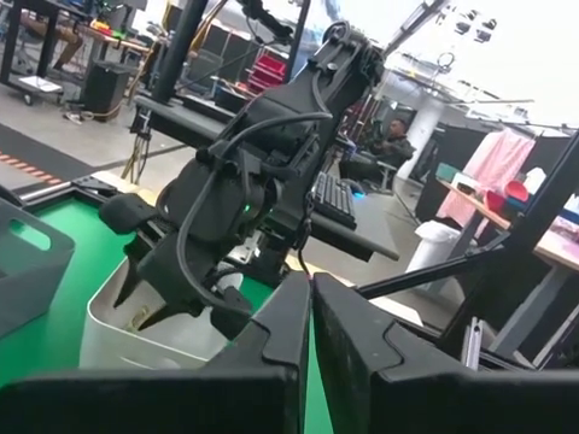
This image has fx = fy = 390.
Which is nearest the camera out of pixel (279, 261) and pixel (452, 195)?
Pixel (279, 261)

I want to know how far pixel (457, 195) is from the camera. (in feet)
~11.4 ft

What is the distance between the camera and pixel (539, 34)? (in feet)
~12.3 ft

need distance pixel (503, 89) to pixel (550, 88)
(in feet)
~1.3 ft

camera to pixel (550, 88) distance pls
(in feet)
~12.6 ft

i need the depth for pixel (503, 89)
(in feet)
~13.2 ft

